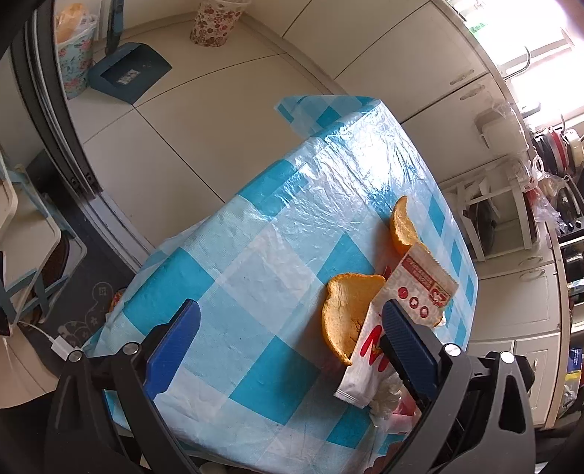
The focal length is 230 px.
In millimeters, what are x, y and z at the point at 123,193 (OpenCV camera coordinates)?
(-430, -111, 459)

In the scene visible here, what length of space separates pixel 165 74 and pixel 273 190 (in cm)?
79.7

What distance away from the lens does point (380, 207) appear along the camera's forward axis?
244 millimetres

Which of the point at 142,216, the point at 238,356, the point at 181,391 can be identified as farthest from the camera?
the point at 142,216

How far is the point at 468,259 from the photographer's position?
0.400m

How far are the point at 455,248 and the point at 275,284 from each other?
15.46 inches

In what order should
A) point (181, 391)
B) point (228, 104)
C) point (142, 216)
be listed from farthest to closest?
point (228, 104), point (142, 216), point (181, 391)

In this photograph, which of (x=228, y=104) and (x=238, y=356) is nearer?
(x=238, y=356)

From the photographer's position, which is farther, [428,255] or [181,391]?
[428,255]

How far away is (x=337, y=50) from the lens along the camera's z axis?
768 mm

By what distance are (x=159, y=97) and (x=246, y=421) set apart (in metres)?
0.823

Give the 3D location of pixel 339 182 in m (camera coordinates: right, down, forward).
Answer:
(0.046, -0.053, 0.214)

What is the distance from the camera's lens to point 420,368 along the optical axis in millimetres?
64

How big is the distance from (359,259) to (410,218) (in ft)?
0.429

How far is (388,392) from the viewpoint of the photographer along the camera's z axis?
162 millimetres

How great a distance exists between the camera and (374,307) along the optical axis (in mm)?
173

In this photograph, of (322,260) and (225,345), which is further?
(322,260)

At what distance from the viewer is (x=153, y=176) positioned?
50.9 centimetres

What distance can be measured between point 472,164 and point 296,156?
105.3 cm

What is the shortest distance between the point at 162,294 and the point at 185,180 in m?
0.525

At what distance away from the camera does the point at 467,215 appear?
690 mm

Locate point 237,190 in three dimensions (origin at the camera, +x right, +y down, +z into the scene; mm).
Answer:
(-157, -136, 639)

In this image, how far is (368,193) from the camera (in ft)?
0.777
